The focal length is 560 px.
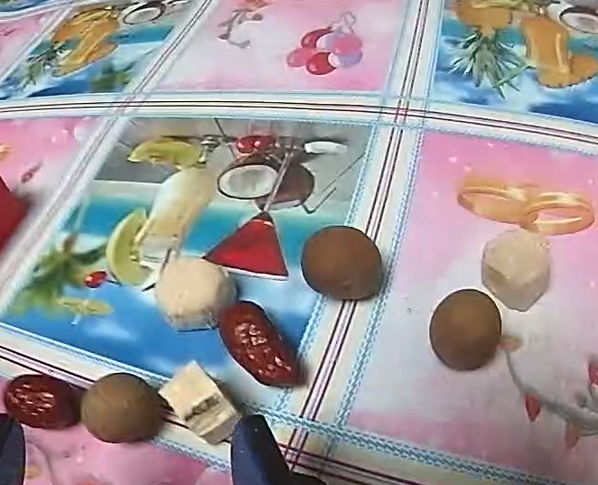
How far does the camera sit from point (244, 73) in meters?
0.271

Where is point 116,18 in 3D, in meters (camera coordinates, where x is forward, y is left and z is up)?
(0.356, 0.120, 0.161)

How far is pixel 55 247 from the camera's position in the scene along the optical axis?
21.7 cm

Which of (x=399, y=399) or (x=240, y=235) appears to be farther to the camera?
(x=240, y=235)

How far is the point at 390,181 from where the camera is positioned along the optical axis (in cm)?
20.6

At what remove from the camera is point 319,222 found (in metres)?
0.199

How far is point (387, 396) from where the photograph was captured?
0.505ft

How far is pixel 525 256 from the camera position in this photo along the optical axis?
0.160 m

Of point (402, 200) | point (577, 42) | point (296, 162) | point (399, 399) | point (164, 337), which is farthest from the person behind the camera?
point (577, 42)

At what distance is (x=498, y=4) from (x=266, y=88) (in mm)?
144

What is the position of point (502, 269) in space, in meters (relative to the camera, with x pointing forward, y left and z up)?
(0.159, -0.062, -0.007)

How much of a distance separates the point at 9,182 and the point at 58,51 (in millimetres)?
138

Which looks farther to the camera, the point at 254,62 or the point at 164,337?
the point at 254,62

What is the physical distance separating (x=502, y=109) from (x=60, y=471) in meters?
0.216

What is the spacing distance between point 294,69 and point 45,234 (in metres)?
0.141

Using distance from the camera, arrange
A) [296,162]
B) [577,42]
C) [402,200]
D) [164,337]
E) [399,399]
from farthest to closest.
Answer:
1. [577,42]
2. [296,162]
3. [402,200]
4. [164,337]
5. [399,399]

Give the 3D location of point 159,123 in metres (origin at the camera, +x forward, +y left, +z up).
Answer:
(0.255, 0.064, 0.057)

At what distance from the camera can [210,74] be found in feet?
0.910

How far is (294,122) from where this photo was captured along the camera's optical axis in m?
0.236

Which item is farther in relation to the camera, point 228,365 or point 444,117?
point 444,117

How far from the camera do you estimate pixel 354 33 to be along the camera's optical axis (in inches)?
10.86

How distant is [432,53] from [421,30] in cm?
2.4
